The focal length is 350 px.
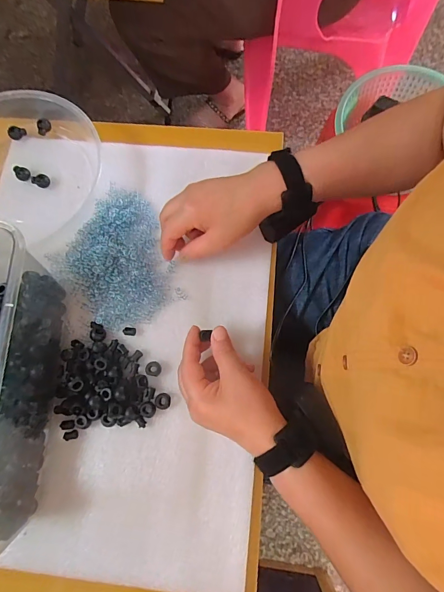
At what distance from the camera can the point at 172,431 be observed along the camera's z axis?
391mm

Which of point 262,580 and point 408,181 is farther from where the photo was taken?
point 262,580

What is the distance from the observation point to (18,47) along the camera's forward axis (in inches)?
42.75

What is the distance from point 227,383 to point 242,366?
0.02 metres

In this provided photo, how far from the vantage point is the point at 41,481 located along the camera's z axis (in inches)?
14.87

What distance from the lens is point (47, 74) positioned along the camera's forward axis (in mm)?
1031

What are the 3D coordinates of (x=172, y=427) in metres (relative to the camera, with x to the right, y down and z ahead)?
(-0.055, 0.149, 0.392)

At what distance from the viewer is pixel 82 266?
427 mm

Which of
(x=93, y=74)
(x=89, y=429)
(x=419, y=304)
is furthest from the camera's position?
(x=93, y=74)

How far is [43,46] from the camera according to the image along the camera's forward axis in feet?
3.48

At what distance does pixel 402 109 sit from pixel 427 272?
242 mm

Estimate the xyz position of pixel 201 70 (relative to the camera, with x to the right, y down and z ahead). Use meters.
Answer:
(-0.048, -0.517, 0.800)

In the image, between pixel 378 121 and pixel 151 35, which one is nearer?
pixel 378 121

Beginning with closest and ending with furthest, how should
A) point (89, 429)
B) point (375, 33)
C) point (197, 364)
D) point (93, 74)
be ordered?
point (197, 364) < point (89, 429) < point (375, 33) < point (93, 74)

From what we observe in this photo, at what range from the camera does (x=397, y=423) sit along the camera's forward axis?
21.1 centimetres

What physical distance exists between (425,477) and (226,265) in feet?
0.99

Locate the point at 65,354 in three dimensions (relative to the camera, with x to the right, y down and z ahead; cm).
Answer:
(-18.1, 6.7, 40.4)

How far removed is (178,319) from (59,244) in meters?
0.18

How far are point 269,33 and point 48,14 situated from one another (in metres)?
0.76

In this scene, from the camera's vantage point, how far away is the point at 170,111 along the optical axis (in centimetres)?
102.6

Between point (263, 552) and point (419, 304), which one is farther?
point (263, 552)

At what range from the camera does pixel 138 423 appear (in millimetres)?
389

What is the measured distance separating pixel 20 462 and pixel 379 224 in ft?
1.68
